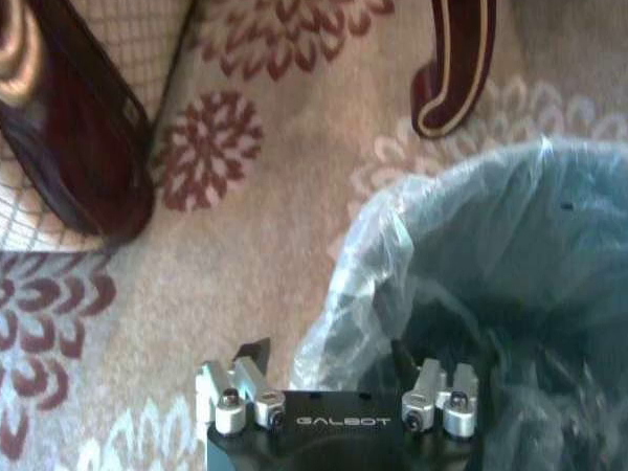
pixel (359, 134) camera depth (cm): 57.4
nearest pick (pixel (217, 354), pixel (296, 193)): pixel (217, 354)
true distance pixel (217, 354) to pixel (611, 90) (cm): 63.0
